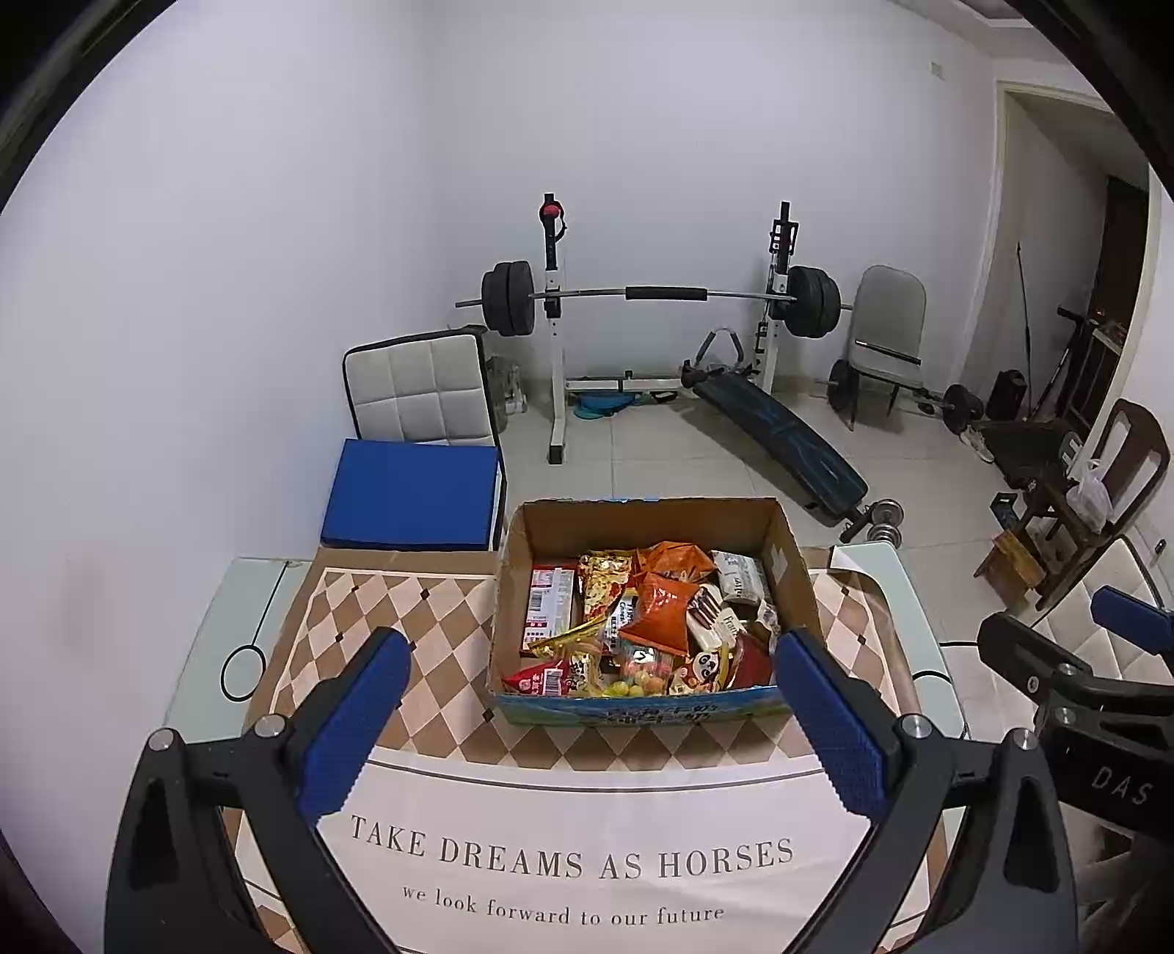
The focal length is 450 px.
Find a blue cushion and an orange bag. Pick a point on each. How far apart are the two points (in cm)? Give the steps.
Blue cushion: at (397, 494), depth: about 104.8 cm
Orange bag: at (662, 604), depth: about 48.9 cm
Offset across the image: about 57.6 cm
Depth offset = 104.8 - 48.9 = 55.9 cm
Total distance = sqrt(offset across the image^2 + depth offset^2) = sqrt(57.6^2 + 55.9^2) = 80.3 cm
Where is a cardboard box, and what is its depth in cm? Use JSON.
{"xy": [548, 531], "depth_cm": 59.5}
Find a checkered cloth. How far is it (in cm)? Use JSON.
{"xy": [446, 717], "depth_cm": 47.1}
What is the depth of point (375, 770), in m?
0.411
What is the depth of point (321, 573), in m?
0.632
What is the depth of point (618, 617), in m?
0.521
